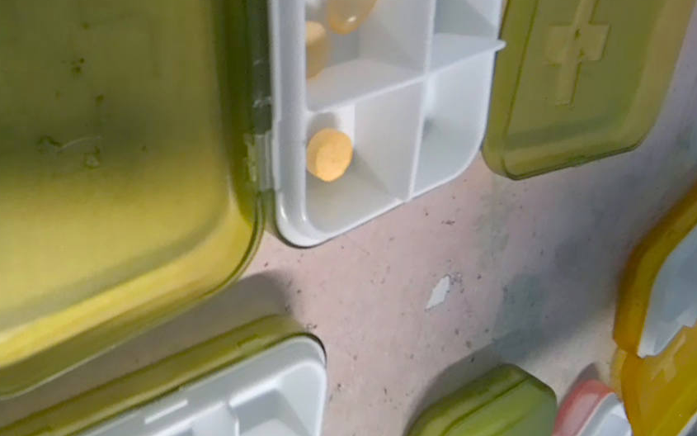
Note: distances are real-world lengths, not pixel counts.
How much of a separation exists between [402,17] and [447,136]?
40 mm

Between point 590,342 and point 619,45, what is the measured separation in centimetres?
16.6

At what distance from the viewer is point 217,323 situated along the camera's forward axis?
0.136 meters

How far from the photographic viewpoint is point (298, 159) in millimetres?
115

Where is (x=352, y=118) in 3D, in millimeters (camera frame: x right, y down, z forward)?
(0, -20, 127)

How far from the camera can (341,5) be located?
4.37 inches

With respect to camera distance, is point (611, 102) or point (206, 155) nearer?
point (206, 155)

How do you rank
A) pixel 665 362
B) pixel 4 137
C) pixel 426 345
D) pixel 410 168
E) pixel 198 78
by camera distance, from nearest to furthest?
pixel 4 137 → pixel 198 78 → pixel 410 168 → pixel 426 345 → pixel 665 362

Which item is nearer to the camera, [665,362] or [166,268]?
[166,268]

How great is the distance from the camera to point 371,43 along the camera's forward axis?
11.8 centimetres

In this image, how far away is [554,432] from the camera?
332mm

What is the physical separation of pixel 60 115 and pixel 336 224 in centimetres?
6.7

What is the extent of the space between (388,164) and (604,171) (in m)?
0.154

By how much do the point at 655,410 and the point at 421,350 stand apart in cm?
22.4

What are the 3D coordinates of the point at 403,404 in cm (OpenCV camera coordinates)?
(1.6, 6.1, 21.8)

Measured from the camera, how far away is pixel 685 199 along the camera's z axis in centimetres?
33.4

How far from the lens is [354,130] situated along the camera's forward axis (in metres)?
0.130

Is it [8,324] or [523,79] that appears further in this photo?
[523,79]

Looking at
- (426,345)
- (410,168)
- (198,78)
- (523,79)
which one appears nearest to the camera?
(198,78)

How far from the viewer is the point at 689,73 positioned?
0.282m

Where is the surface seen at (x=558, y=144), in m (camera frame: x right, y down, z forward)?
(0.067, -0.024, 0.215)

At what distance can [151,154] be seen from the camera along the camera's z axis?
0.101 meters

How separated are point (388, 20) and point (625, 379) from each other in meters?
0.302
